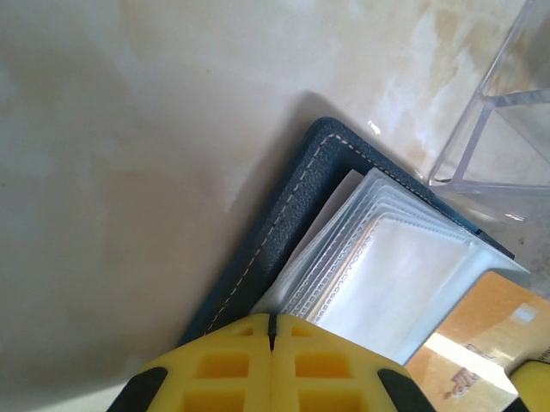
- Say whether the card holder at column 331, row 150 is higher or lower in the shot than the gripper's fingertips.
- higher
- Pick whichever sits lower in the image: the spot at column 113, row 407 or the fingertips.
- the spot at column 113, row 407
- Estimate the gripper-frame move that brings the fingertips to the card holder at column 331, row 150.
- right by 1.3 centimetres; up by 5.0 centimetres; forward by 0.7 centimetres
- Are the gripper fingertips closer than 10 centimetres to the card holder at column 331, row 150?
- yes
